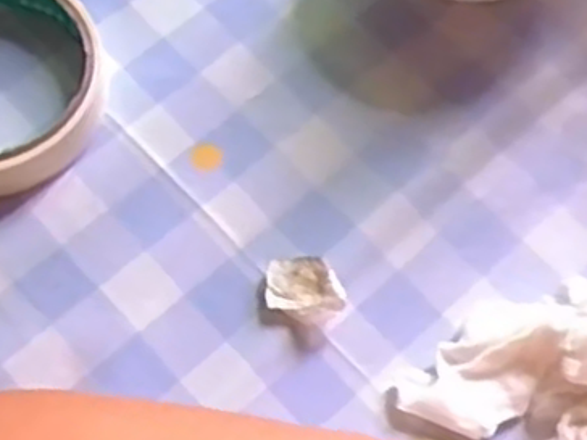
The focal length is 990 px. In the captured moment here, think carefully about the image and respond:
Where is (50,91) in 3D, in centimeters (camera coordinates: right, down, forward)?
(-9.6, -5.1, 38.9)

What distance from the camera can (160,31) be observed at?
0.39 m

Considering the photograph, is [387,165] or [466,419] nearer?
[466,419]

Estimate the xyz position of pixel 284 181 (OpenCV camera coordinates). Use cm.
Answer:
(-0.3, -1.4, 36.1)

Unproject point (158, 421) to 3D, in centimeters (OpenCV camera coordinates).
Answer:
(-3.5, 5.3, 25.7)

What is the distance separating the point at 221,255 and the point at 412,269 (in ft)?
0.22

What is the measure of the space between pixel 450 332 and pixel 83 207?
0.14 m

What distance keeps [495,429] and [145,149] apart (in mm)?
157

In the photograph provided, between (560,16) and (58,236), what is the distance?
0.699 ft

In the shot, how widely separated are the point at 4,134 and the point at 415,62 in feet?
0.53

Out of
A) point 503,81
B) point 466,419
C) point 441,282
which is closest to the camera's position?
point 466,419

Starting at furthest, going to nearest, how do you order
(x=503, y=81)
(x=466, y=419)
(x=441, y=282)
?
(x=503, y=81), (x=441, y=282), (x=466, y=419)

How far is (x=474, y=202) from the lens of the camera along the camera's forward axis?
363 mm

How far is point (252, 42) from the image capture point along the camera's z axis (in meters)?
0.39

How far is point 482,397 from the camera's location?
320 millimetres

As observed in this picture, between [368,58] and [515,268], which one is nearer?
[515,268]

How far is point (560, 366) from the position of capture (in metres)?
0.32

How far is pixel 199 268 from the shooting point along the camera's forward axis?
1.129 feet

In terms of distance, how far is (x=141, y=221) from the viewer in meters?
0.35

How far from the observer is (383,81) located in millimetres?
382

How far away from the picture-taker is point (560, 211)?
1.183ft

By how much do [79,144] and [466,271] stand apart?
146 millimetres
